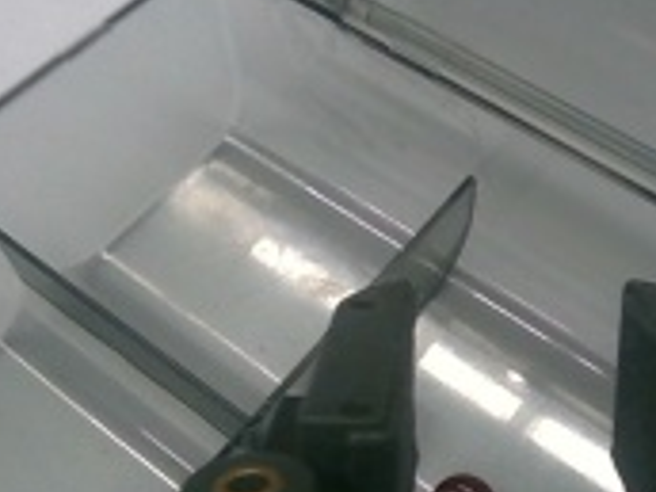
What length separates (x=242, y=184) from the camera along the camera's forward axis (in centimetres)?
18.2

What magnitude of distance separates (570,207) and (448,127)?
27mm

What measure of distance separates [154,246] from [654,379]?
11.4cm

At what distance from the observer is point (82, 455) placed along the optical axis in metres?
0.15

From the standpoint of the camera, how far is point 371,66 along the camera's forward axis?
153 mm

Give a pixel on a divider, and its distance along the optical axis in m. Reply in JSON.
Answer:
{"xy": [146, 360], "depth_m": 0.155}

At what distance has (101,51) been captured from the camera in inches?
5.92

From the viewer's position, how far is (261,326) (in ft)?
0.53

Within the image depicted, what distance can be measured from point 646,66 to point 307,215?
92 millimetres

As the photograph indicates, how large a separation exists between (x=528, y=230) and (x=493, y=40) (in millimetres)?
63

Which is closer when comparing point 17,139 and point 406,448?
point 406,448

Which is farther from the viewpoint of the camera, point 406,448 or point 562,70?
point 562,70

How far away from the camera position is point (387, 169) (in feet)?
0.57

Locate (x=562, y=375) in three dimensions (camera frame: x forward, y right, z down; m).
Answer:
(0.152, 0.045, 0.025)

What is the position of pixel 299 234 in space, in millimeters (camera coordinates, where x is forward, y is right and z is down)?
(174, -5, -2)

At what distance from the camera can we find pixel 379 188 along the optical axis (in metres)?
0.18

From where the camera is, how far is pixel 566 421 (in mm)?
148

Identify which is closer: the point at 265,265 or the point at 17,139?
the point at 17,139
